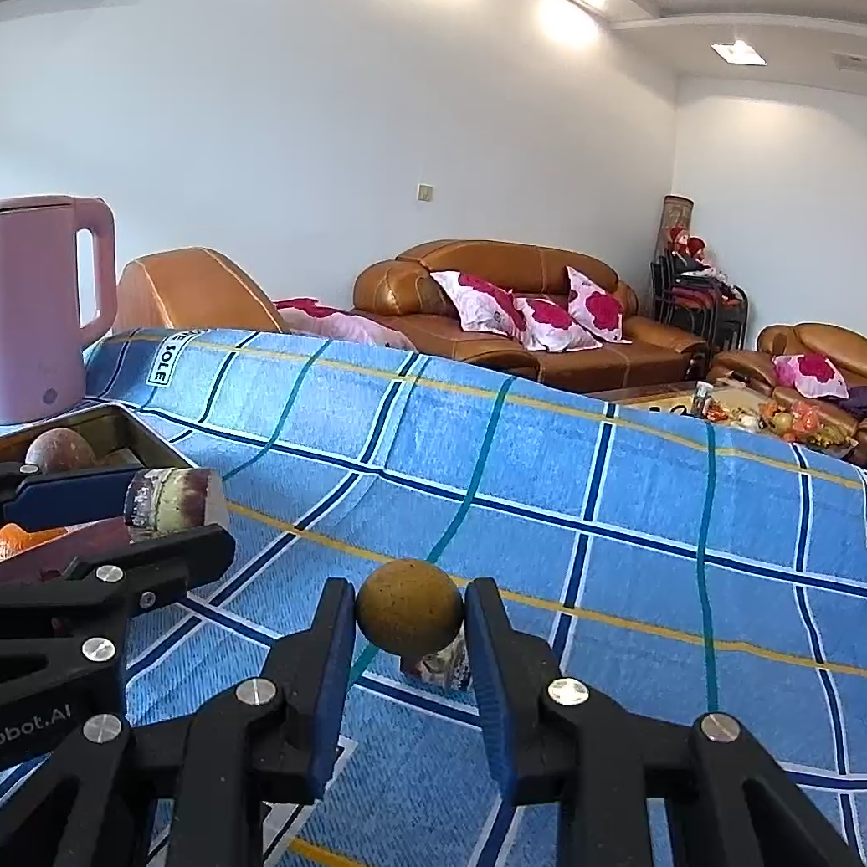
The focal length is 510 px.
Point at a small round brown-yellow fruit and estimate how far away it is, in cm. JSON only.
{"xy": [410, 607], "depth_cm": 11.5}
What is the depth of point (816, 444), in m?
1.417
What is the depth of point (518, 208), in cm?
289.1
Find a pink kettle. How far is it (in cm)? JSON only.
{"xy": [24, 338], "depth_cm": 37.4}
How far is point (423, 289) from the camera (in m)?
2.356
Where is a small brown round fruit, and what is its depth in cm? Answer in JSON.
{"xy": [62, 452], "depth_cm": 26.0}
